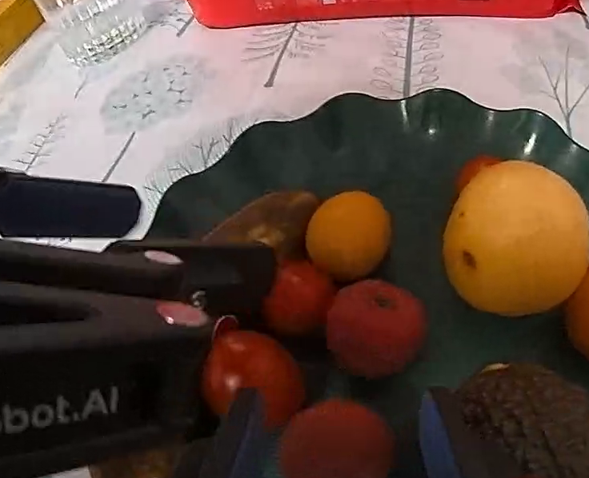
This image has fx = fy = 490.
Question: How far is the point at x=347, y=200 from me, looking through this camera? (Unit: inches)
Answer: 7.2 inches.

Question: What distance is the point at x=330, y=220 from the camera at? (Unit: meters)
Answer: 0.182 meters.

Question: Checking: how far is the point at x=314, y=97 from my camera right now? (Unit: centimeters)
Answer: 27.8 centimeters.

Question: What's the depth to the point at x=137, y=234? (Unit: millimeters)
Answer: 243 millimeters.

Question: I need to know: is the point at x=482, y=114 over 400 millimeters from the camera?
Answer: No.

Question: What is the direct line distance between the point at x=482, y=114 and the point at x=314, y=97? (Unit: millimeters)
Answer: 104 millimeters.

